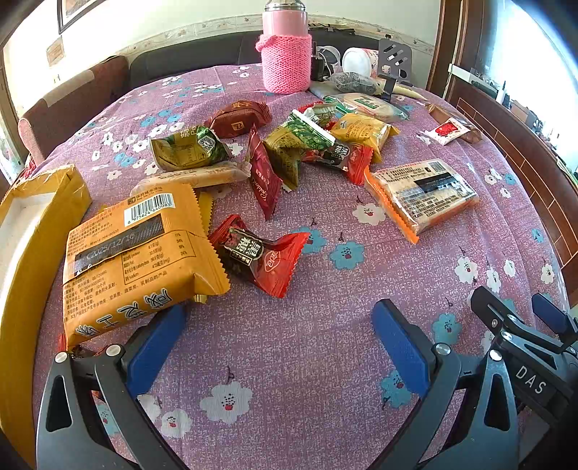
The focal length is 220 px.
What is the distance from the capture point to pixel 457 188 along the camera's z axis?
14.5 centimetres

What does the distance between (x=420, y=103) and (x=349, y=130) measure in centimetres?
29.6

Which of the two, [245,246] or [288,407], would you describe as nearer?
[288,407]

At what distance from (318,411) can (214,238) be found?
11.1cm

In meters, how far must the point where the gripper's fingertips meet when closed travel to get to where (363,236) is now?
0.07

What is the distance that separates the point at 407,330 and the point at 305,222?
9.4 cm

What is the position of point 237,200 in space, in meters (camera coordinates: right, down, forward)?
(-0.030, -0.027, 0.159)

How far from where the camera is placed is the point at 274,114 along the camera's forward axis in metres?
0.23

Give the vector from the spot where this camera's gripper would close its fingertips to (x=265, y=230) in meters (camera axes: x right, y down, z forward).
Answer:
(-0.008, -0.039, 0.013)

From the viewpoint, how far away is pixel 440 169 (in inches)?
6.28

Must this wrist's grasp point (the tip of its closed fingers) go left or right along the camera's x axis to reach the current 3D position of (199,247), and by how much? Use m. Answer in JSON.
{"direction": "left", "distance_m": 0.036}

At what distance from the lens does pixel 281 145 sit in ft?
0.49

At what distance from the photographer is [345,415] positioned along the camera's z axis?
0.08 m

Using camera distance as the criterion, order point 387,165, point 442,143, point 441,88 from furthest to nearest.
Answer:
point 441,88 → point 442,143 → point 387,165

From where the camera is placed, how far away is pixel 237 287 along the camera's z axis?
12.0 centimetres

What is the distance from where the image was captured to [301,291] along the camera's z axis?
0.12 m

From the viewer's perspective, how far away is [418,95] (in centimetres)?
33.5

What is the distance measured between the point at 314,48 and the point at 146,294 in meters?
0.46

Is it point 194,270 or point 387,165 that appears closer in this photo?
point 194,270

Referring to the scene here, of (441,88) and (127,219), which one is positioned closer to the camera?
(127,219)

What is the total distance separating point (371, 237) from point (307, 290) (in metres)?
0.06

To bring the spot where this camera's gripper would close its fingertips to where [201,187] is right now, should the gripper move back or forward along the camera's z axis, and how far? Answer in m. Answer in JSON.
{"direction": "forward", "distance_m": 0.027}

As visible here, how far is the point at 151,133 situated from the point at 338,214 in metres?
0.24

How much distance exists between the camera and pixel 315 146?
14.6cm

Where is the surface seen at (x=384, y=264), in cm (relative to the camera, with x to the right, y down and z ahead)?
(6.6, 1.6, 12.8)

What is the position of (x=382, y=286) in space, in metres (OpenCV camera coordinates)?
(0.061, 0.028, 0.119)

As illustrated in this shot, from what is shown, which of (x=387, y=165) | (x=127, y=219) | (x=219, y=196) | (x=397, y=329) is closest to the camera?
(x=397, y=329)
